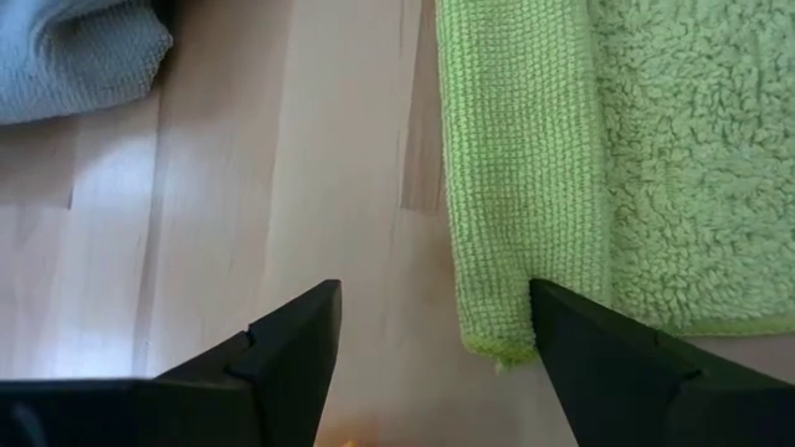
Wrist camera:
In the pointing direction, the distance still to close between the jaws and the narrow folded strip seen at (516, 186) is 0.5 centimeters.
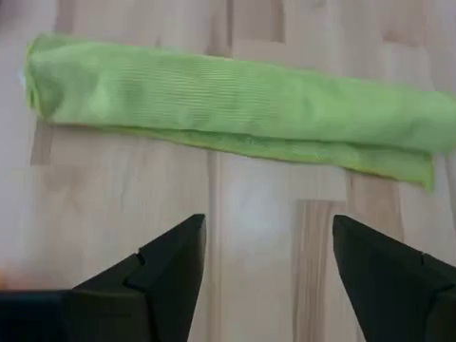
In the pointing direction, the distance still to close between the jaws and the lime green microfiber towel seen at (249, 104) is 10.8 centimeters.
